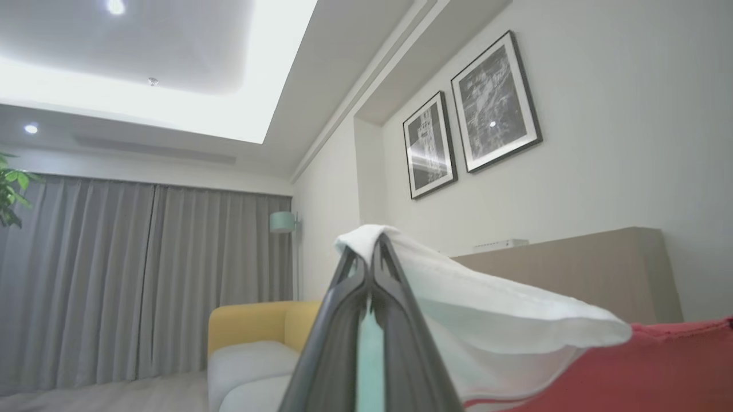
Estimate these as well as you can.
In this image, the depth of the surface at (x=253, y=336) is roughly 2522 mm.
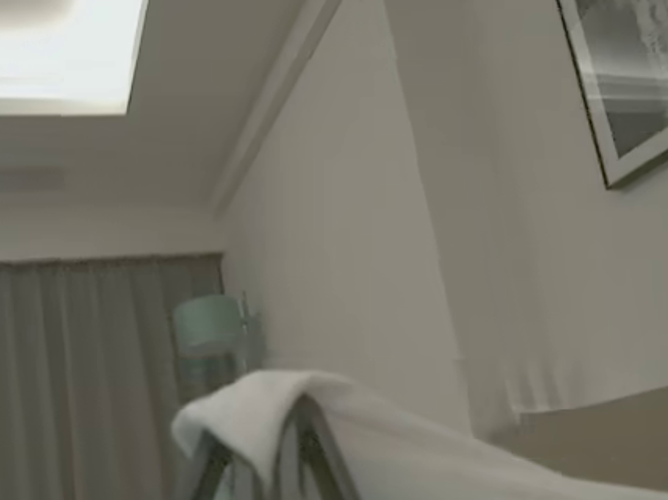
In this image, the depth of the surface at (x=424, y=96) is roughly 2085 mm.
